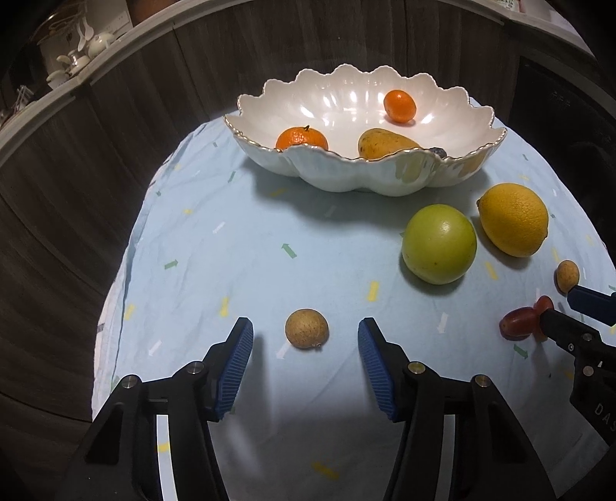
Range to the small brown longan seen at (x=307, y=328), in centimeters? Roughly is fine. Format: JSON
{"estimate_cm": 12}

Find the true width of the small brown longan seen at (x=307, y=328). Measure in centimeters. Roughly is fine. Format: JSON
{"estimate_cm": 2}

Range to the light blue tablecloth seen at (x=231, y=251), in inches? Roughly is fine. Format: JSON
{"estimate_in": 7}

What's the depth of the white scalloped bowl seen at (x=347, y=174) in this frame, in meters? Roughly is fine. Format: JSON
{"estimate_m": 0.14}

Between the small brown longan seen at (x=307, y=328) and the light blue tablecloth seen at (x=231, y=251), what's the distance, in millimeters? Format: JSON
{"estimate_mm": 93}

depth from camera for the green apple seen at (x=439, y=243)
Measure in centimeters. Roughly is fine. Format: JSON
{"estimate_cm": 11}

